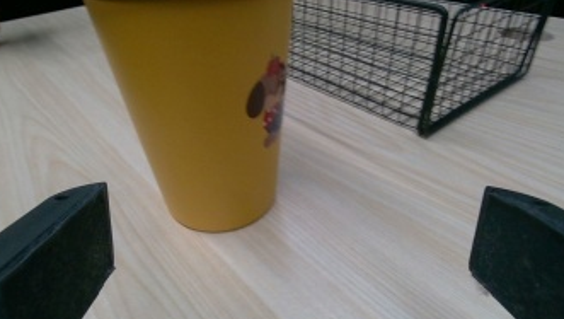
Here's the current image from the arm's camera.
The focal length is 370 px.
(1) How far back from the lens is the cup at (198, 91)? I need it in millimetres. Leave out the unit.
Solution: 128
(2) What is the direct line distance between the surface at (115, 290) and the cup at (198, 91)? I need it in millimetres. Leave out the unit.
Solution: 92
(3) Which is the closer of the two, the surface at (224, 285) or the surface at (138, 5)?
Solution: surface at (138, 5)
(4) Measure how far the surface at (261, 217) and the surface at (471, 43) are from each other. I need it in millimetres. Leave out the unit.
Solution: 312
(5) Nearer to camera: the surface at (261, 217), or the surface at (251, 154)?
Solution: surface at (251, 154)
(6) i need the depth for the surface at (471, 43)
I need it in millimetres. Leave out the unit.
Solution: 382
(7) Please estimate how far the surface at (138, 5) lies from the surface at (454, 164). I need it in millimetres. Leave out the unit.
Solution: 187
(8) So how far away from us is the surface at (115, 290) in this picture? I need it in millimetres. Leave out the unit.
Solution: 150
